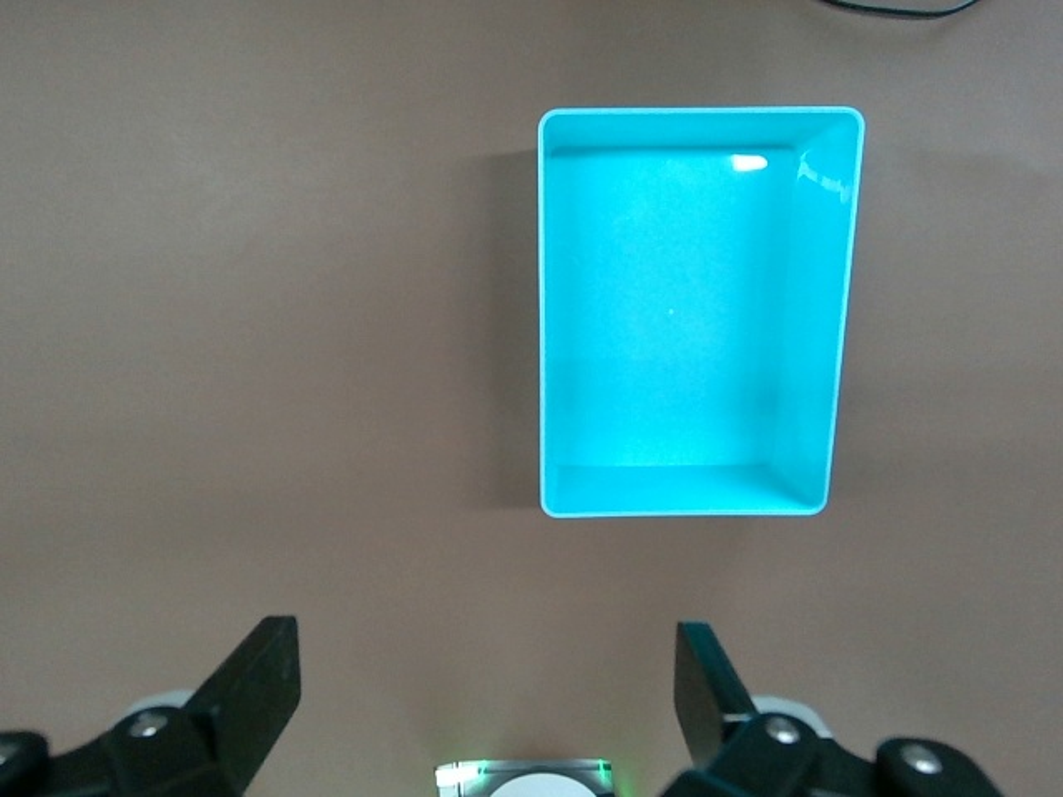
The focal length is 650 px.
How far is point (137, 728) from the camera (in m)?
0.103
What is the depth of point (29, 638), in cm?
68.0
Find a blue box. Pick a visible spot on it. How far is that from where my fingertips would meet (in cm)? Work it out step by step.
Where the fingertips would meet: at (493, 634), depth ≈ 16.4 cm
Blue box: at (839, 299), depth ≈ 50.4 cm
Forward = object depth − fingertip depth = 50.4 − 16.4 = 34.0 cm
Right of the fingertips ≈ 25.0 cm
Down from the fingertips ≈ -14.0 cm
Distance = √(forward² + right² + down²) = √(34.0² + 25.0² + (-14.0)²) = 44.5 cm
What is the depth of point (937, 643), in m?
0.678
